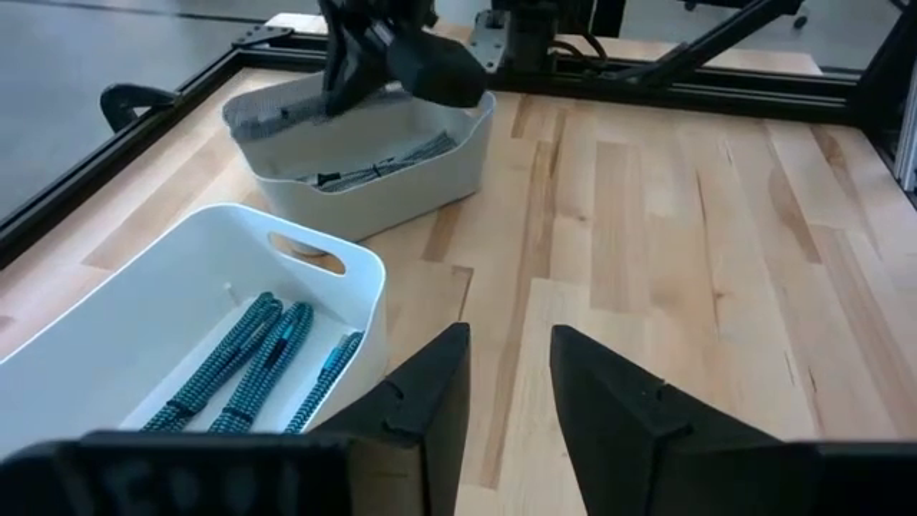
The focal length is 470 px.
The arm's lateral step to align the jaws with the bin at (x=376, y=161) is 96 mm left.
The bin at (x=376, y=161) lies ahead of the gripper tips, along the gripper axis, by 363 mm.
